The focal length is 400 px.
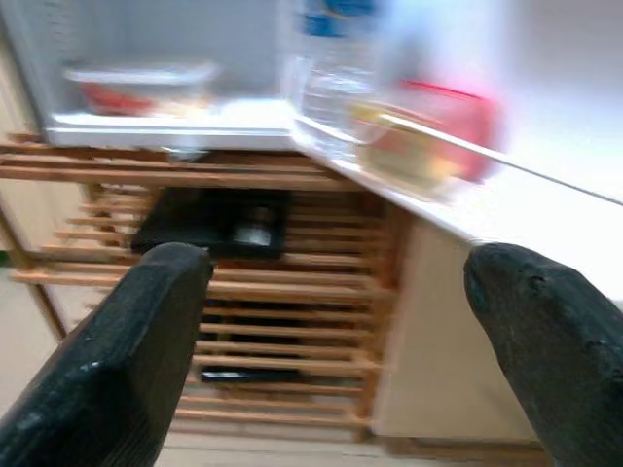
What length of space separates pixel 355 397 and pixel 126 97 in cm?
73.1

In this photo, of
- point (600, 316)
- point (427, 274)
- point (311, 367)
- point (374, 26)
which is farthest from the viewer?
point (311, 367)

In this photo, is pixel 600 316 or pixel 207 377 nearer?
pixel 600 316

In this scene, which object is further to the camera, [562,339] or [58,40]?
[58,40]

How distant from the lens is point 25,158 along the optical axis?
505 millimetres

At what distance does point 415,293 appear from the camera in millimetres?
551

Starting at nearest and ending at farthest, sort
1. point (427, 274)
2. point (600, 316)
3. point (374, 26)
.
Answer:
point (600, 316) < point (374, 26) < point (427, 274)

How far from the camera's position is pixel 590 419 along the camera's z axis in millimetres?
62

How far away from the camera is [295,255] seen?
66.8cm

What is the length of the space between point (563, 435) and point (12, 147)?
688mm

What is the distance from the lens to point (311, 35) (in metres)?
0.283

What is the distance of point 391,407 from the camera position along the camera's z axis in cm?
76.5

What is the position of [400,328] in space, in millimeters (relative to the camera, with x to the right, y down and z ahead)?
(135, 154, 606)

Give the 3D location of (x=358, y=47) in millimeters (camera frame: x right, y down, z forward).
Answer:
(33, -130, 280)

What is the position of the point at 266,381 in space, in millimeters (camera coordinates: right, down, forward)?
(-105, 344, 880)

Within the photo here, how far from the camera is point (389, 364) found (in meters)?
0.682

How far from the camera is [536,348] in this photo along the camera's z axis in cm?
7.3

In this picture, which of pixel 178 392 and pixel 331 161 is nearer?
pixel 178 392

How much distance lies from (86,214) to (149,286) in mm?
828

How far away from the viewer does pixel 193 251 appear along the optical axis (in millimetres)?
86

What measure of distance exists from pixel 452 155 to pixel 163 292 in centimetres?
22.8

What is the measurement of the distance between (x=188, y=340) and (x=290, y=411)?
35.50 inches

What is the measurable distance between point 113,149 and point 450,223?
0.474m
